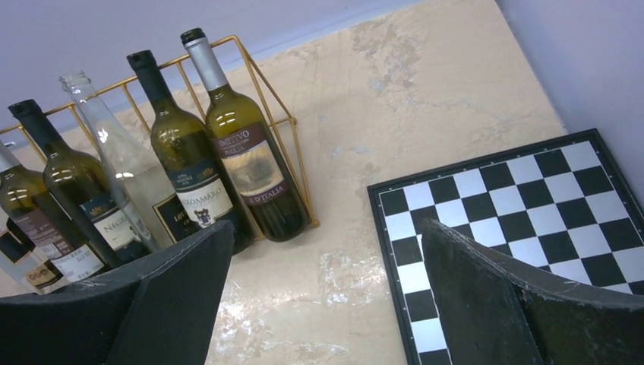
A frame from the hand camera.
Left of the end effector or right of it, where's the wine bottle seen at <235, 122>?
Left

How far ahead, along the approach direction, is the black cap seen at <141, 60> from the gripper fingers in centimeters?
29.7 centimeters

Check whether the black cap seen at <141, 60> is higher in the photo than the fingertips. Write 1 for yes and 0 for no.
1

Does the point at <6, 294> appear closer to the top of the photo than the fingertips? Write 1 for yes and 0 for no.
0

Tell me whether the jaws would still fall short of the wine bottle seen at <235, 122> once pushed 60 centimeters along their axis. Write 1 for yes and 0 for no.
0

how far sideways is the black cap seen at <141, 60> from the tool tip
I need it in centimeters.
Left by 22.1 centimeters

